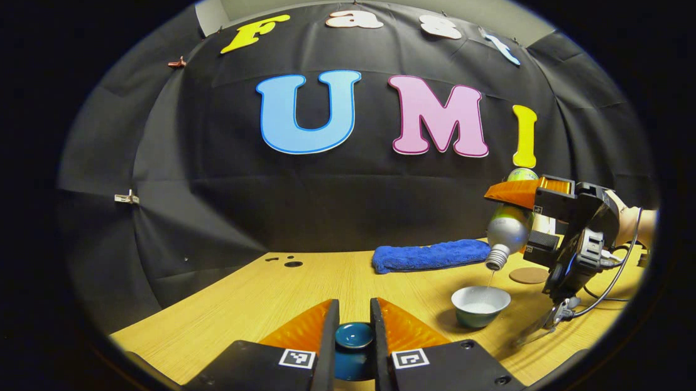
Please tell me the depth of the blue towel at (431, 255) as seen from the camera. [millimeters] 487
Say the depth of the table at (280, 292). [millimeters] 353
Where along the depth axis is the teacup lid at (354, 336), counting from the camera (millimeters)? 95
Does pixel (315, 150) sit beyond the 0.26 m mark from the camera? Yep
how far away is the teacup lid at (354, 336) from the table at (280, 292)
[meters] 0.320
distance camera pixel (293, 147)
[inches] 22.2
